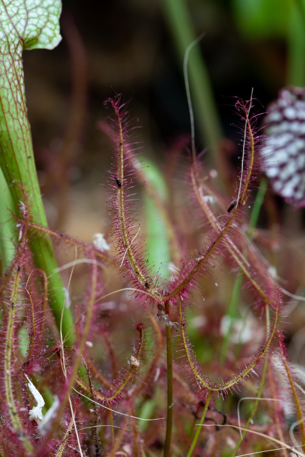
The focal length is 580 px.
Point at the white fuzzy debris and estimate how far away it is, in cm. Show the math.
Location: (39, 401)
Edges: (26, 374), (39, 421)
Size in the image = sqrt((39 - 26)^2 + (421 - 374)^2) = 49 px
True size ≈ 1.5 cm
Distance = focal length * true size / size in the image = 580 * 1.5 / 49 = 17.8 cm
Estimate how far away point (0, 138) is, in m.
0.200
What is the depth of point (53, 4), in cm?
21.2
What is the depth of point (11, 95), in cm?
19.9
